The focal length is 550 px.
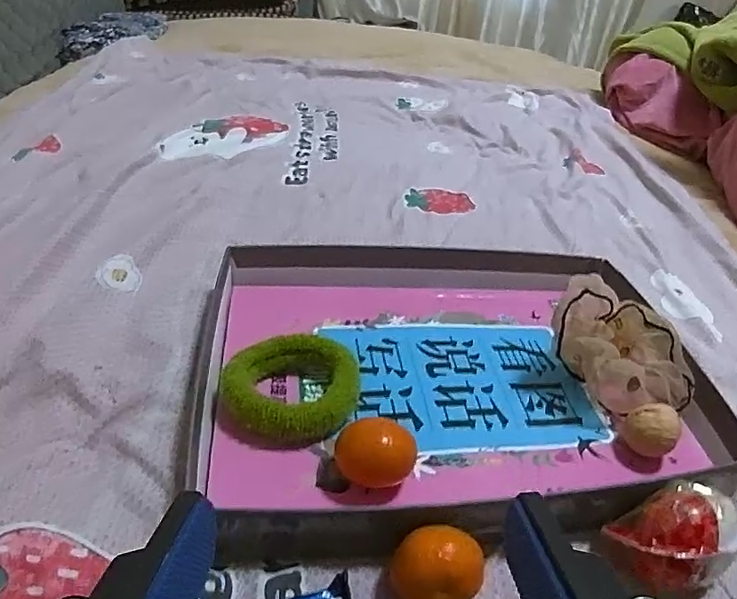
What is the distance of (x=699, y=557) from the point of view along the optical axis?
0.19 meters

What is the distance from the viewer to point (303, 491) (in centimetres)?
24.7

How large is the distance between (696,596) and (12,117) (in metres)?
0.92

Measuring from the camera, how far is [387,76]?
90.4 centimetres

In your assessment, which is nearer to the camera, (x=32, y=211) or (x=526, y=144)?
(x=32, y=211)

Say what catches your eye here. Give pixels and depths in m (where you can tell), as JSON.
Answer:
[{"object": "beige scrunchie", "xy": [623, 354], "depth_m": 0.323}, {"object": "green hair ring", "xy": [285, 389]}, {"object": "walnut", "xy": [652, 429], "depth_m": 0.264}, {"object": "shallow box", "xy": [419, 260], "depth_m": 0.410}, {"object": "red egg-shaped pack", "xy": [676, 536], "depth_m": 0.196}]

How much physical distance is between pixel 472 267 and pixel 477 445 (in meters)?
0.17

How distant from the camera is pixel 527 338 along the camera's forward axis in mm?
370

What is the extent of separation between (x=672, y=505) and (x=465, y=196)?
0.41m

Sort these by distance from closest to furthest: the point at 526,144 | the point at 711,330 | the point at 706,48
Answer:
the point at 711,330 → the point at 526,144 → the point at 706,48

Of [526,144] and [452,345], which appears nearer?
[452,345]

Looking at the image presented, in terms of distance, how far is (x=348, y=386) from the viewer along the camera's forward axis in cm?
28.8

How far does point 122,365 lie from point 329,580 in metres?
0.18

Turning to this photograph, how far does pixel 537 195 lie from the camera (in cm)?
59.9

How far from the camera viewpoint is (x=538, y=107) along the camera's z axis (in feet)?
2.86

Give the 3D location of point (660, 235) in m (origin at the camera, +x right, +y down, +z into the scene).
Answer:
(0.332, -0.080, 0.563)

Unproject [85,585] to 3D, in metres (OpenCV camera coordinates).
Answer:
(-0.119, 0.116, 0.184)

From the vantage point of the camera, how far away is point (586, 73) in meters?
1.46
